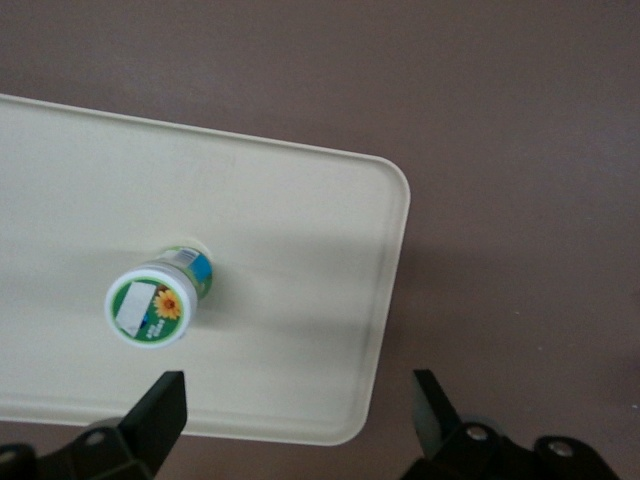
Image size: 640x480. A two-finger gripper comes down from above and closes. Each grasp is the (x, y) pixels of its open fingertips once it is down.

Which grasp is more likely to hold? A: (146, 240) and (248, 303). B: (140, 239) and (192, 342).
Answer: B

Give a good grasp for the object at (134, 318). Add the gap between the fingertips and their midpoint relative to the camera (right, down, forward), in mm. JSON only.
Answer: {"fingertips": [[121, 258], [203, 328]], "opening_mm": 75, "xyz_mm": [-114, 38, 272]}

